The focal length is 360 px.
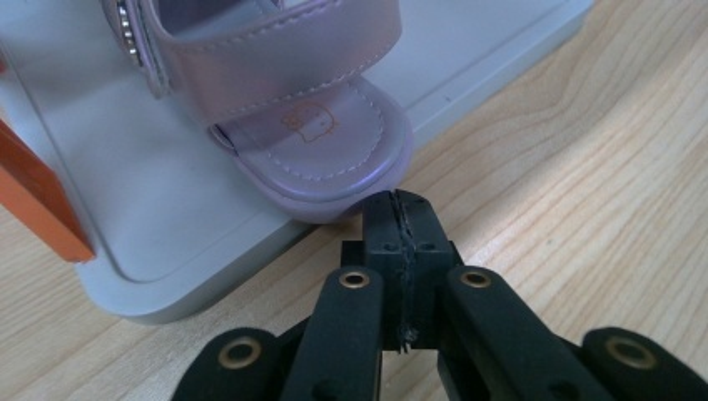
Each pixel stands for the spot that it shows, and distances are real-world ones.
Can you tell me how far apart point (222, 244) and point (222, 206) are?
1.5 centimetres

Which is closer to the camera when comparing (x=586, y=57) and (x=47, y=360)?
(x=47, y=360)

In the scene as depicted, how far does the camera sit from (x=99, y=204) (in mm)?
123

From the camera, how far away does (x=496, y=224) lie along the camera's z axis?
12.4 centimetres

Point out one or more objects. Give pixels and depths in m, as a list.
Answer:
- sandal (326, 142): 0.117 m
- pale box floor (167, 226): 0.119 m

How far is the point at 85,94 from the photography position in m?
0.151

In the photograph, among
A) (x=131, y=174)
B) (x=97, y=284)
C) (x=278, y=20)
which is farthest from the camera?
(x=131, y=174)

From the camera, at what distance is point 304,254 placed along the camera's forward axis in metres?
0.122

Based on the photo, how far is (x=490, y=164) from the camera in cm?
13.6

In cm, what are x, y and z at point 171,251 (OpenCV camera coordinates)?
(-5.8, 1.6, 11.4)

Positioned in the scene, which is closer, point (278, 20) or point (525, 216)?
point (278, 20)

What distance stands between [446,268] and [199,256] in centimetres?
7.7

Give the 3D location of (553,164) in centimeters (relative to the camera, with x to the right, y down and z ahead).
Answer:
(7.4, -1.4, 13.5)

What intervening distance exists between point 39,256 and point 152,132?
0.188ft

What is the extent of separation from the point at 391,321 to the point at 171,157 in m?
0.102

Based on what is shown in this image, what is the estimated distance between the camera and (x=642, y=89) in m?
0.151

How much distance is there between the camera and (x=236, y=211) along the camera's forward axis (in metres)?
0.121

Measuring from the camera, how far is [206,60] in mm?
86
